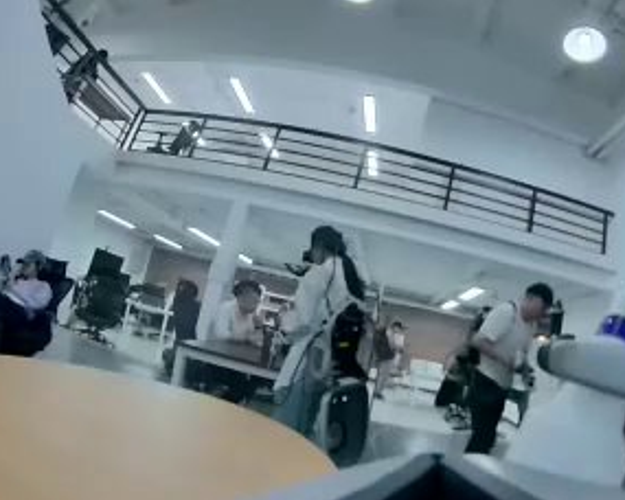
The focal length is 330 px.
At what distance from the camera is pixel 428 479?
75mm

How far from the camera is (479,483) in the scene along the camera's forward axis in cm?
6.2

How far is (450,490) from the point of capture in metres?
0.072

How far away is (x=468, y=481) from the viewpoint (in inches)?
2.57

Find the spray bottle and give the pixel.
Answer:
(591,408)
